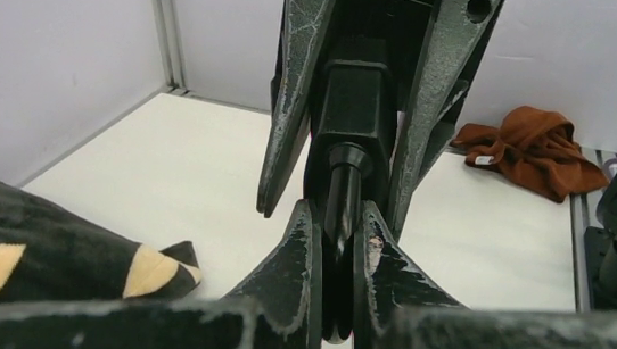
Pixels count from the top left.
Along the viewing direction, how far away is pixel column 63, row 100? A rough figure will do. Approx. 76 centimetres
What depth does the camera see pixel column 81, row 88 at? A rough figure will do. Approx. 79 centimetres
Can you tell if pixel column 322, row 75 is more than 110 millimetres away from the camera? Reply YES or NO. YES
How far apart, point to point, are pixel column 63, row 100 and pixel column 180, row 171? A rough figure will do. Approx. 22 centimetres
